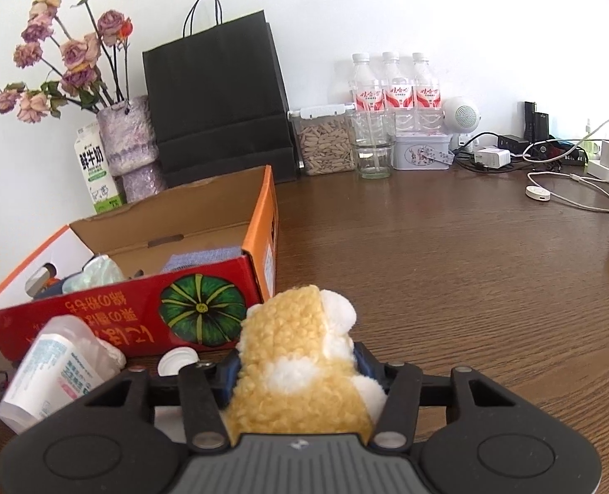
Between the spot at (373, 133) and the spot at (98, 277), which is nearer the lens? the spot at (98, 277)
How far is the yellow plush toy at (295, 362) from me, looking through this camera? 0.086 metres
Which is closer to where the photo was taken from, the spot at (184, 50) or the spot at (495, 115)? the spot at (184, 50)
